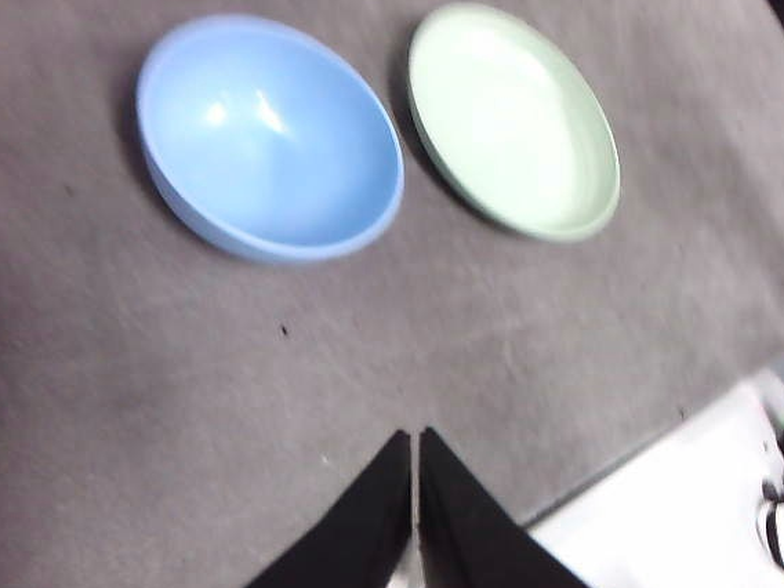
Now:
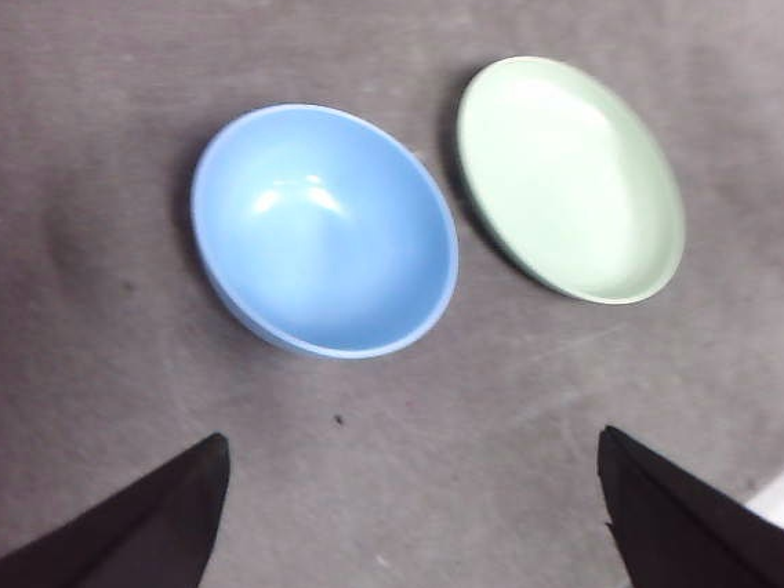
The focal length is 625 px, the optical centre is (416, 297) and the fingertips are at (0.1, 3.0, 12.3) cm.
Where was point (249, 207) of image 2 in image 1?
[197, 116]
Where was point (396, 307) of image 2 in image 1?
[343, 220]
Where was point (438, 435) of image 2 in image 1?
[383, 350]
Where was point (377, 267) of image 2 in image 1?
[325, 184]
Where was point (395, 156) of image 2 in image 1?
[342, 76]
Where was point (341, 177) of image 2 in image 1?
[289, 97]
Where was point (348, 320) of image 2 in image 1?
[295, 227]
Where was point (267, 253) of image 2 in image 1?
[213, 164]
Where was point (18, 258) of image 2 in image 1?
out of view
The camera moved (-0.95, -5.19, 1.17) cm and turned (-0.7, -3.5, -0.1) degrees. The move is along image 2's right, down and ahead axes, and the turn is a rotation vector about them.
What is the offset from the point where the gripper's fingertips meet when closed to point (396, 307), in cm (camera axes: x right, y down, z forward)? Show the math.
In image 1: (343, 220)
Lens distortion: small
Corrected for the turn = (343, 220) rotated by (0.7, 3.5, 0.1) degrees = (382, 213)
Shift in y = 213 - 307 = -94 px
Pixels from centre = 213 - 297 = -84 px
Depth = (focal length * move down - pixels from centre * move ahead) / shift = (625 * (-5.19) - (-84) * 1.17) / (-94) = (-3243.75 - (-98.28)) / (-94) = -3145.47 / (-94) = 33.5 cm
Right of the camera = (x - centre x) * depth / focal length = (396 - 416) * 33.5 / 625 = -1.1 cm
Down from the camera = (y - centre y) * depth / focal length = (307 - 297) * 33.5 / 625 = 0.5 cm
Offset = (right, down, depth) - fingertips = (-1.1, 0.5, 33.5) - (0.1, 3.0, 12.3) = (-1.2, -2.5, 21.2) cm
Is that point where the fingertips would close? no
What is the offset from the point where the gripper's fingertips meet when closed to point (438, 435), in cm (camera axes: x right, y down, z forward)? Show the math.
In image 1: (383, 350)
Lens distortion: small
Corrected for the turn = (383, 350) rotated by (0.7, 3.5, 0.1) degrees = (421, 342)
Shift in y = 342 - 435 = -93 px
Pixels from centre = 342 - 297 = 45 px
Depth = (focal length * move down - pixels from centre * move ahead) / shift = (625 * (-5.19) - 45 * 1.17) / (-93) = (-3243.75 - 52.65) / (-93) = -3296.4 / (-93) = 35.4 cm
Right of the camera = (x - centre x) * depth / focal length = (438 - 416) * 35.4 / 625 = 1.2 cm
Down from the camera = (y - centre y) * depth / focal length = (435 - 297) * 35.4 / 625 = 7.8 cm
Offset = (right, down, depth) - fingertips = (1.2, 7.8, 35.4) - (0.1, 3.0, 12.3) = (1.1, 4.8, 23.1) cm
Is that point where the fingertips would close? no
